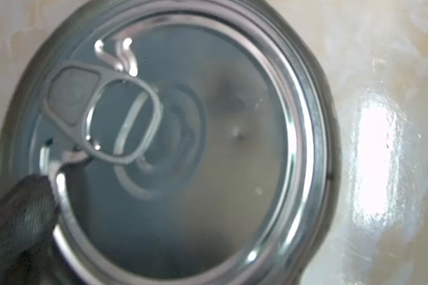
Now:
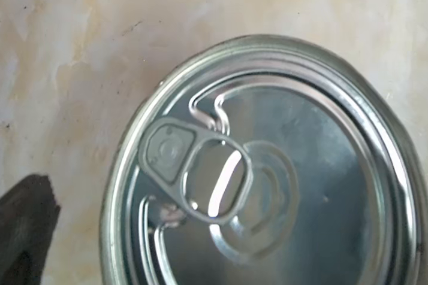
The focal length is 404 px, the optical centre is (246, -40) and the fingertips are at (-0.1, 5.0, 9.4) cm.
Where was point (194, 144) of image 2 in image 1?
[97, 85]
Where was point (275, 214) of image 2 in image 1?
[182, 149]
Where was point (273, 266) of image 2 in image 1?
[179, 201]
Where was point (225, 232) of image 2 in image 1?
[130, 170]
